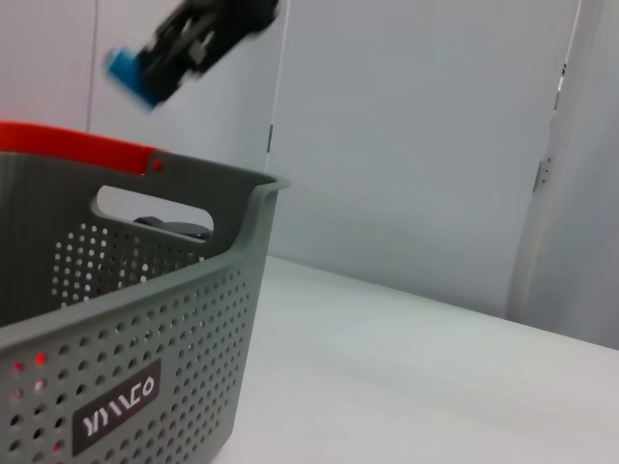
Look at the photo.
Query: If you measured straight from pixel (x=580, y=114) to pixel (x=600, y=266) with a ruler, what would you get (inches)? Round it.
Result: around 9 inches
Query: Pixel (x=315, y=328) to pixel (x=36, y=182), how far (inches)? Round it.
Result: around 13 inches
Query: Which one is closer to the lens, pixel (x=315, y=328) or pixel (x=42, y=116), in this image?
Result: pixel (x=42, y=116)
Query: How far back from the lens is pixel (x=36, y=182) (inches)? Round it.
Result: around 19 inches
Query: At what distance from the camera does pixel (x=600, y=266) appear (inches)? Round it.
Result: around 33 inches
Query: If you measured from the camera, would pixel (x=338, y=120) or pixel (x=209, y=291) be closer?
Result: pixel (x=209, y=291)
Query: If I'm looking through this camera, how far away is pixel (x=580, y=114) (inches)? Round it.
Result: around 32 inches
